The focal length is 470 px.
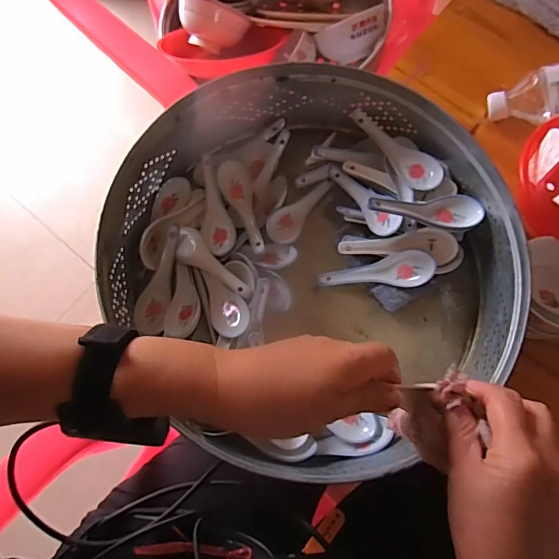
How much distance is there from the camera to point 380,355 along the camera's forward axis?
32.0 centimetres

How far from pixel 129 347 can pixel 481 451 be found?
0.24 metres

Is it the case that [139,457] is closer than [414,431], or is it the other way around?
[414,431]

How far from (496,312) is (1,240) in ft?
3.78

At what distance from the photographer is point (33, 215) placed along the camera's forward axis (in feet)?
3.92

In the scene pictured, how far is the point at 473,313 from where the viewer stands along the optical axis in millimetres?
526

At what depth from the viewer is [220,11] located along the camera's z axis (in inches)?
27.37

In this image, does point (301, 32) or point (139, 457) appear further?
point (301, 32)

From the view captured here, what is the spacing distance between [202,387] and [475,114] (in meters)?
0.50

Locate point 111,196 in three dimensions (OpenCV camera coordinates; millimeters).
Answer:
(-160, -79, 451)

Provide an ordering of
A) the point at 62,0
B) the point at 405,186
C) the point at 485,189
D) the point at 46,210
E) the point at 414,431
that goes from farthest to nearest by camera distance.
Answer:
the point at 46,210, the point at 62,0, the point at 405,186, the point at 485,189, the point at 414,431

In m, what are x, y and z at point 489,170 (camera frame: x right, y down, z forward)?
(0.204, -0.106, 0.460)

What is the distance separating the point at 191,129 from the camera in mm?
528

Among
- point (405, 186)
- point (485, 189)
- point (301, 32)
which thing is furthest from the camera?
point (301, 32)

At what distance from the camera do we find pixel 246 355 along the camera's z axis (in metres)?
0.30

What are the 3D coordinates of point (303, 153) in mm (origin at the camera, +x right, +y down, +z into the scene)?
(30, -161, 606)

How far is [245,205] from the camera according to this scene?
0.55m

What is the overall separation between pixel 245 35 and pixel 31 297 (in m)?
0.82

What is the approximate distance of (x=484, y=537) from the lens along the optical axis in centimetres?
29.2

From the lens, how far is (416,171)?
521mm

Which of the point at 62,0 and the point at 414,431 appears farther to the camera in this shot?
the point at 62,0

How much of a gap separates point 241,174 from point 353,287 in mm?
188

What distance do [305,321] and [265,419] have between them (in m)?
0.26
